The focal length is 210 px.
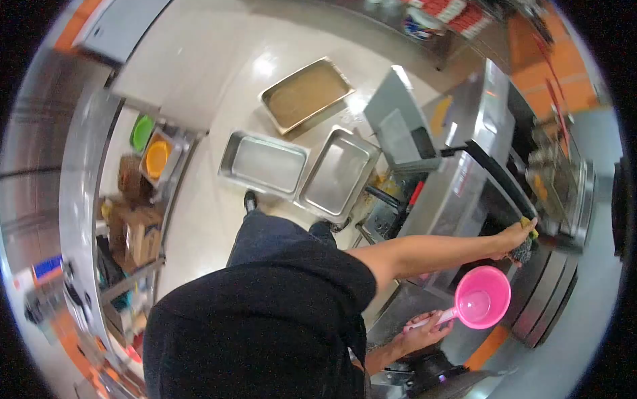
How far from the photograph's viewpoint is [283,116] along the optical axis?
3.932 ft

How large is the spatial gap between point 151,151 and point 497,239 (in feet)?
5.648

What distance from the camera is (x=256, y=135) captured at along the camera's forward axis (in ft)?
4.225

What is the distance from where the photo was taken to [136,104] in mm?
966

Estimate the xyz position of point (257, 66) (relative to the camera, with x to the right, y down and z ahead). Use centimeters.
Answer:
(-47.1, -105.7, 133.5)

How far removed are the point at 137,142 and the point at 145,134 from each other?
10.1 cm

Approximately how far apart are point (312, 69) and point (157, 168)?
1198 mm

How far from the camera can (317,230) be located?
1.229 metres

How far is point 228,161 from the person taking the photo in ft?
4.090

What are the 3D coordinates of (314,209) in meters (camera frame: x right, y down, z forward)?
(-0.022, 0.061, 1.244)

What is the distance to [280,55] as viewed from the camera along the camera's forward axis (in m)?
1.342

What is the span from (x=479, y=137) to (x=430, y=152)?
0.224m

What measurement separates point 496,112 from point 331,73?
97.8 cm

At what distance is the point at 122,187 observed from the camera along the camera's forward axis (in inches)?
40.09

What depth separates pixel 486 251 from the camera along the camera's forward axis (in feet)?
0.927

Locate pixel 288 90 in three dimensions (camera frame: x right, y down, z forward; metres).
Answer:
(-0.185, -0.684, 1.158)

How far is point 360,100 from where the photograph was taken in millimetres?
1361

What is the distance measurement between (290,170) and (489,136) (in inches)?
42.80
